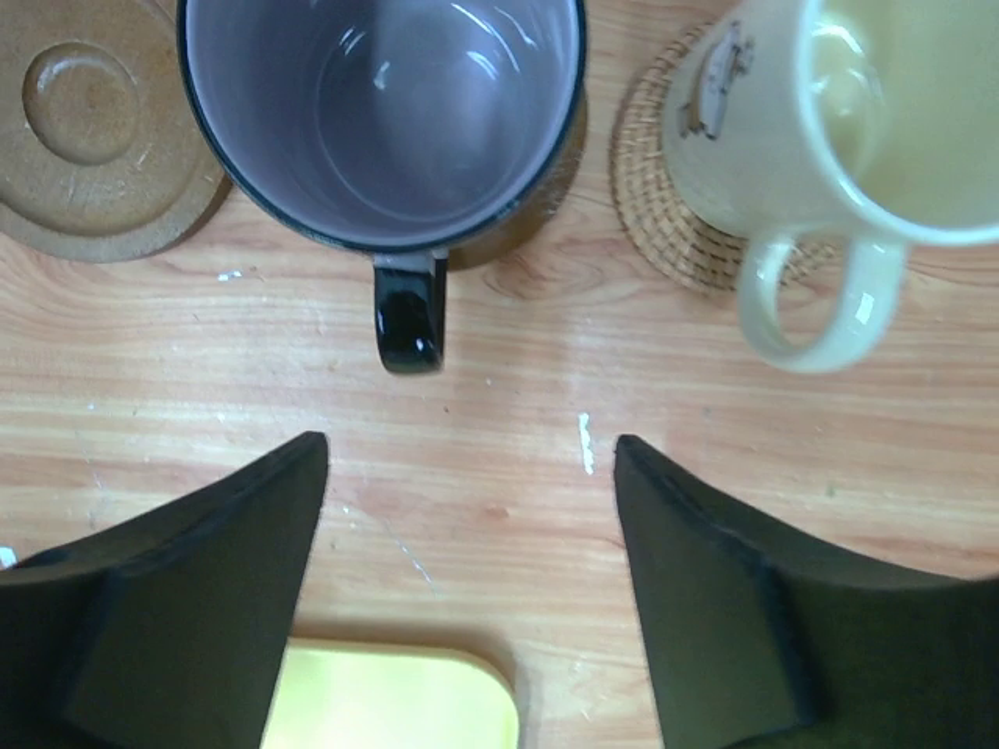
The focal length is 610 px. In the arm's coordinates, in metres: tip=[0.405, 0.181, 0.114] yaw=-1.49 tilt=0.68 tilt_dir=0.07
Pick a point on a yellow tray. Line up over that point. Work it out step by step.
Yellow tray: at (345, 695)
Going straight down, the gripper lands at: (476, 375)
Offset right in the image ≈ -0.058 m
Offset up in the image ≈ -0.149 m
Image right, in the arm's axes = (cos(yaw), sin(yaw)) = (cos(-1.49), sin(-1.49)) = (0.081, -0.997)
Image up, in the arm's axes = (-sin(yaw), cos(yaw)) = (0.997, 0.081)
Move = offset right · image right + offset up · image up = -0.058 · (0.081, -0.997) + (-0.149) · (0.997, 0.081) = (-0.153, 0.046) m
New position = tip + move = (0.405, 0.181) + (-0.153, 0.046) = (0.252, 0.227) m
Distance to move = √((-0.153)² + 0.046²) = 0.160 m
Lined up before moving (within 0.02 m)? 0.160 ≥ 0.02, so no
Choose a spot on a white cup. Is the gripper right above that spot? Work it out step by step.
White cup: at (820, 163)
Going straight down, the gripper lands at: (476, 375)
Offset right in the image ≈ 0.076 m
Offset up in the image ≈ 0.066 m
Image right, in the arm's axes = (cos(yaw), sin(yaw)) = (cos(-1.49), sin(-1.49)) = (0.081, -0.997)
Image up, in the arm's axes = (-sin(yaw), cos(yaw)) = (0.997, 0.081)
Move = offset right · image right + offset up · image up = 0.076 · (0.081, -0.997) + 0.066 · (0.997, 0.081) = (0.072, -0.070) m
New position = tip + move = (0.405, 0.181) + (0.072, -0.070) = (0.477, 0.111) m
Distance to move = √(0.072² + (-0.070)²) = 0.100 m
Lined up (within 0.02 m)? 0.100 ≥ 0.02, so no
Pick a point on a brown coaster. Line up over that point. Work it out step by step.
Brown coaster: at (113, 175)
Going straight down, the gripper lands at: (476, 375)
Offset right in the image ≈ -0.130 m
Offset up in the image ≈ 0.075 m
Image right, in the arm's axes = (cos(yaw), sin(yaw)) = (cos(-1.49), sin(-1.49)) = (0.081, -0.997)
Image up, in the arm's axes = (-sin(yaw), cos(yaw)) = (0.997, 0.081)
Move = offset right · image right + offset up · image up = -0.130 · (0.081, -0.997) + 0.075 · (0.997, 0.081) = (0.064, 0.136) m
New position = tip + move = (0.405, 0.181) + (0.064, 0.136) = (0.469, 0.317) m
Distance to move = √(0.064² + 0.136²) = 0.150 m
Lined up before moving (within 0.02 m)? 0.150 ≥ 0.02, so no
